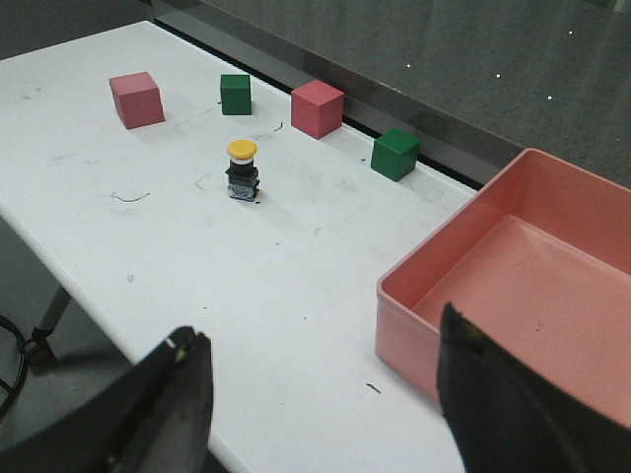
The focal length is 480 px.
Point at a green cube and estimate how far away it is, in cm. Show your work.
Location: (395, 148)
Edge pixels: (383, 175), (404, 132)
Size in the image = sqrt((404 - 383)**2 + (175 - 132)**2) = 48 px
Actual size ~ 6.7 cm
Depth = focal length * actual size / size in the image = 480 * 6.7 / 48 = 67.0 cm
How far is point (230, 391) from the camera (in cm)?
45.4
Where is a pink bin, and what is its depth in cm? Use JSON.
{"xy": [530, 260], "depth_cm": 58.8}
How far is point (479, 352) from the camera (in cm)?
9.3
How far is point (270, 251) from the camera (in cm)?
58.6
